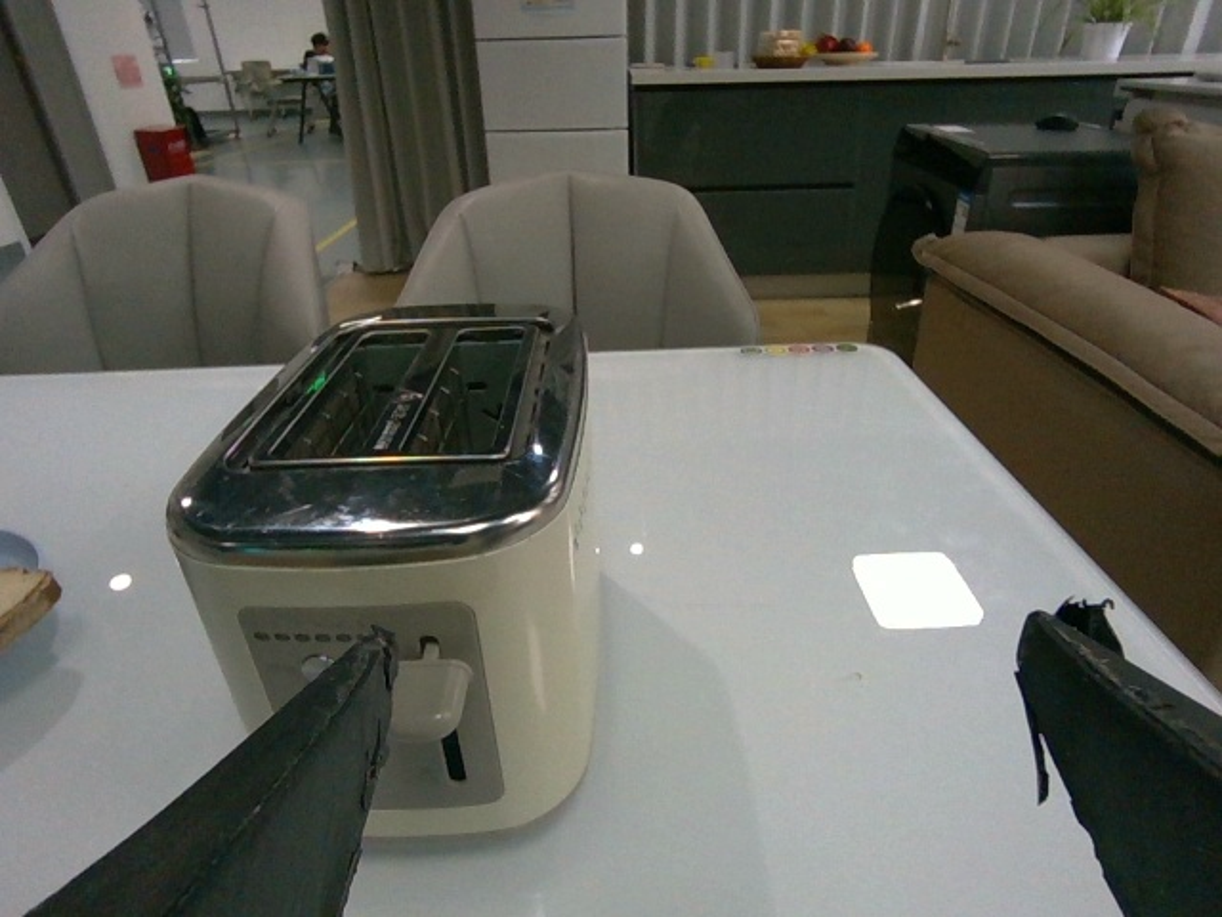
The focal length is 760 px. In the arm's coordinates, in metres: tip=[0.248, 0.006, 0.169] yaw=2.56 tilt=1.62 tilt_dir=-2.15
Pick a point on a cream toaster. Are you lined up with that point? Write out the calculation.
Cream toaster: pixel (392, 575)
Where the gripper would land, going straight down: below the picture
Offset right in the picture ~ -0.086 m
Offset up in the picture ~ 0.130 m
Picture right, in the arm's axes = (cos(yaw), sin(yaw)) = (cos(2.56), sin(2.56)) = (-0.836, 0.549)
Picture up, in the arm's axes = (-sin(yaw), cos(yaw)) = (-0.549, -0.836)
Move = offset right * picture right + offset up * picture up = -0.086 * (-0.836, 0.549) + 0.130 * (-0.549, -0.836) = (0.001, -0.156) m
New position = tip + move = (0.248, 0.006) + (0.001, -0.156) = (0.249, -0.150) m
Distance to move = sqrt(0.001**2 + (-0.156)**2) = 0.156 m
Lined up (within 0.02 m)? 0.156 >= 0.02, so no
